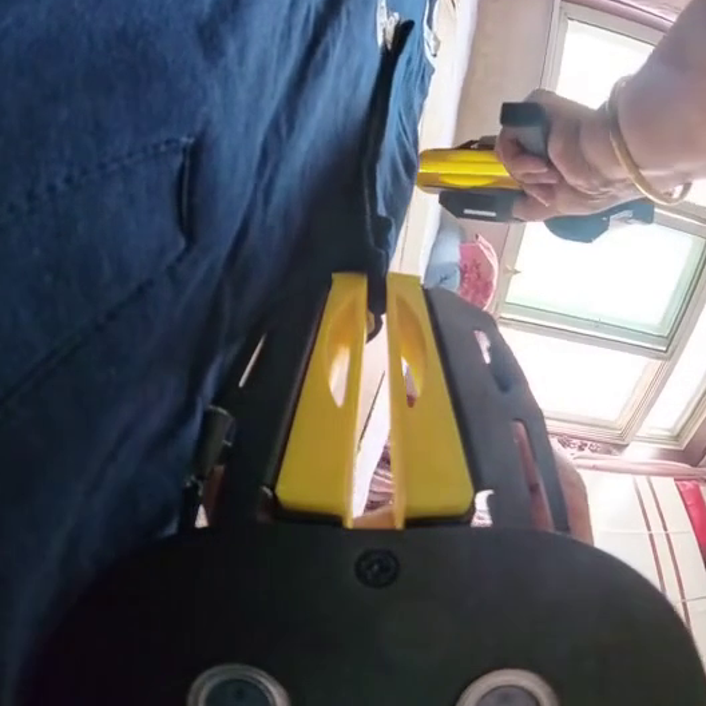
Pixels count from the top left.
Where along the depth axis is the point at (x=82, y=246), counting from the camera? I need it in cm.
About 9.3 cm from the camera.
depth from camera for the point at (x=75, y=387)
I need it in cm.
Depth: 10.9 cm.
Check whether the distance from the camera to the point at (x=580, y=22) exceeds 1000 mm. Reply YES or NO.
YES
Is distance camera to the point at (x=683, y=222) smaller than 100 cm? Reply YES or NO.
NO
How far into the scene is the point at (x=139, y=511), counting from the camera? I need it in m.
0.159 m from the camera.
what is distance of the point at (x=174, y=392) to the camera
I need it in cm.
I'd say 17.2 cm.
